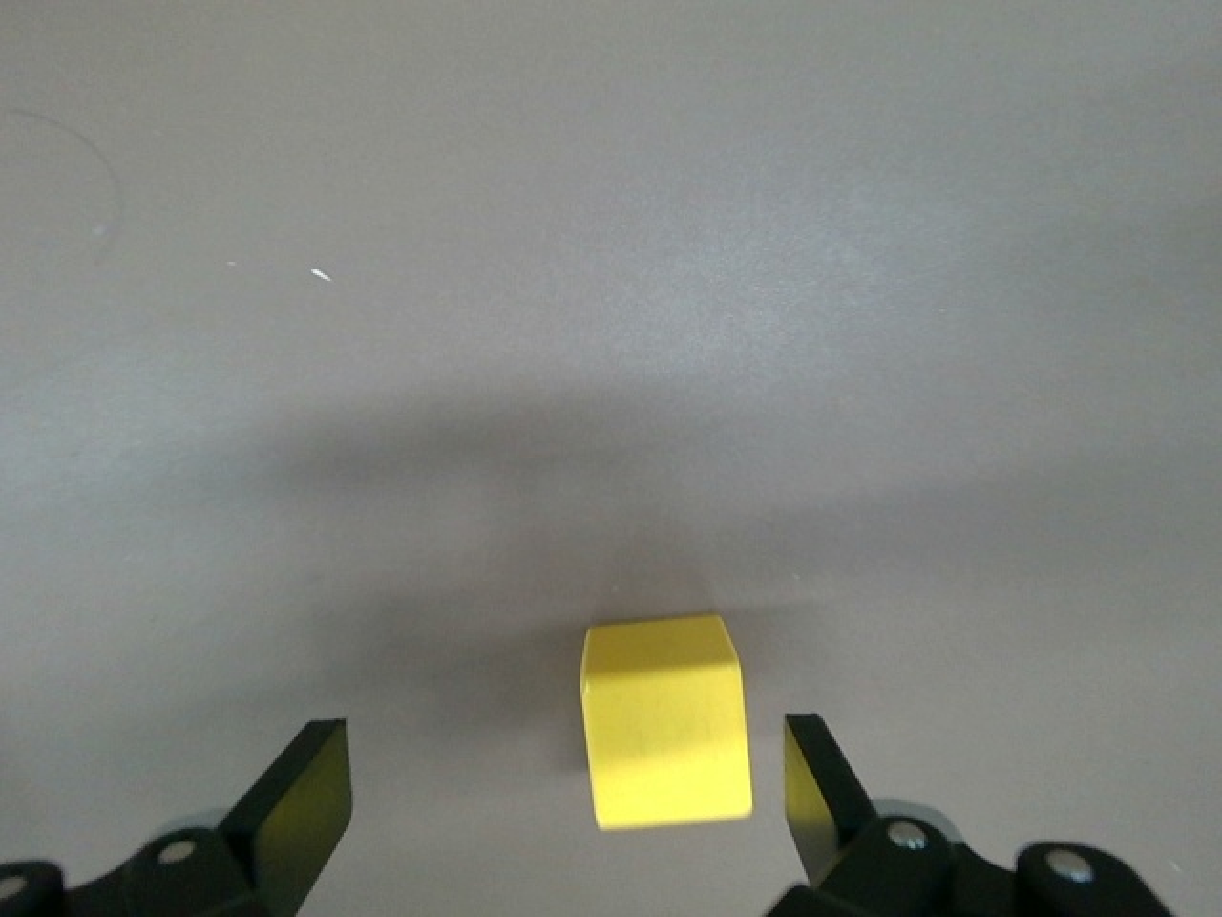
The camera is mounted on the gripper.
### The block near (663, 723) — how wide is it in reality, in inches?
Approximately 2.0 inches

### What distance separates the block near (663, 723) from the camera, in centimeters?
Approximately 22.9 centimeters

